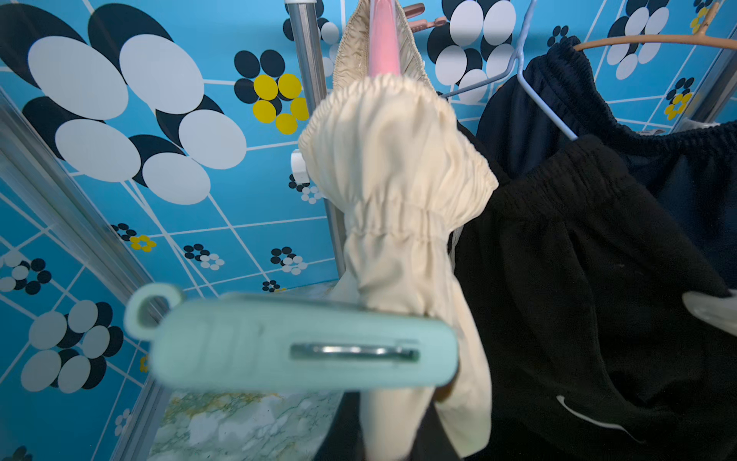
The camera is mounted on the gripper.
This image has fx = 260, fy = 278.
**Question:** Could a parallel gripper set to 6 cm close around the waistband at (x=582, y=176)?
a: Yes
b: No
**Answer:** a

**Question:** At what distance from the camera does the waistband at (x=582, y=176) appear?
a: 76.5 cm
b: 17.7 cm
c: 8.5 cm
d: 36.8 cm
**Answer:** b

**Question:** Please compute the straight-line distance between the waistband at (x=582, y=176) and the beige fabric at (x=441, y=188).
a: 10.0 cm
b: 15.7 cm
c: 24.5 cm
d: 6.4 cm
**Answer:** b

